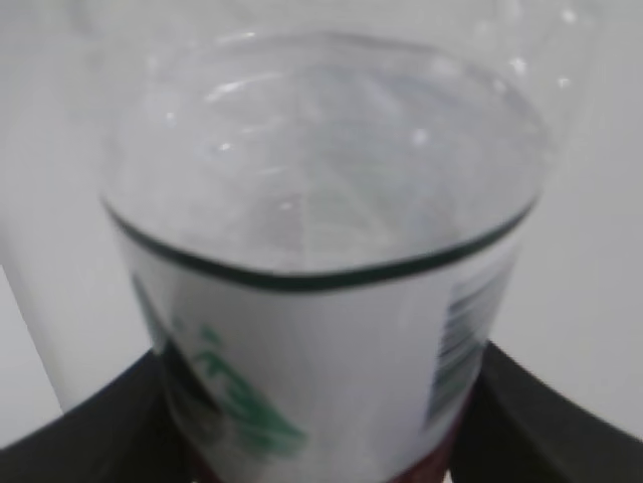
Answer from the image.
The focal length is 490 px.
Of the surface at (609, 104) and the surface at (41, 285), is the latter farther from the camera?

yes

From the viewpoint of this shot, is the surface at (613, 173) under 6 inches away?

no

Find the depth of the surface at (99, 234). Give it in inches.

Maybe 20.9 inches.

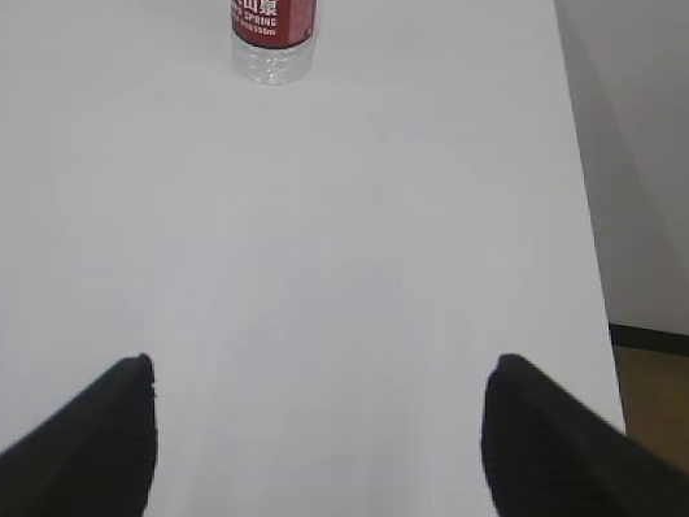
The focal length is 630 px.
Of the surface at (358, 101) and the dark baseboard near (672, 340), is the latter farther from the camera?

yes

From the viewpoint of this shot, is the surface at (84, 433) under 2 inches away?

no

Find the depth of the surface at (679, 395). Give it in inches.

Maybe 50.5 inches.

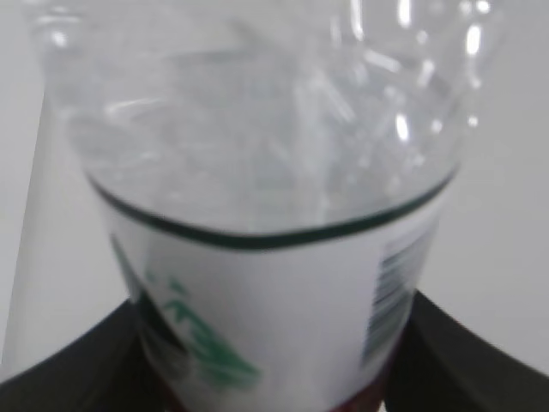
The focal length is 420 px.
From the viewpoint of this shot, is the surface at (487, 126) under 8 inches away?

no

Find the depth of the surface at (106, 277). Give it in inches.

Maybe 16.6 inches.

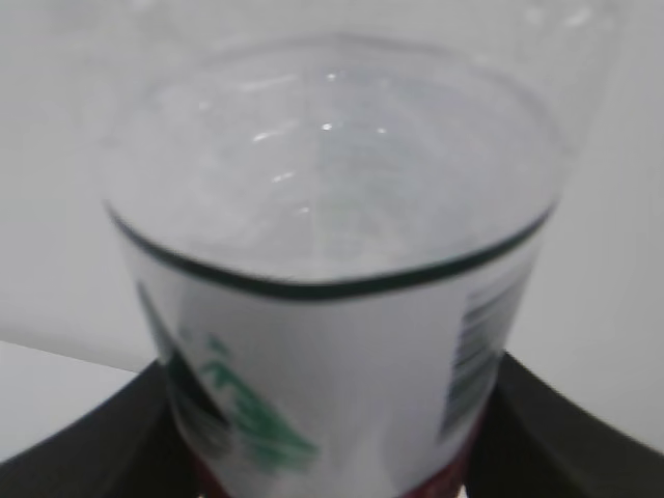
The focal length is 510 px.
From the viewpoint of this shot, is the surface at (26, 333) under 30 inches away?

yes

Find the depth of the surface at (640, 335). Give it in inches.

Maybe 15.3 inches.

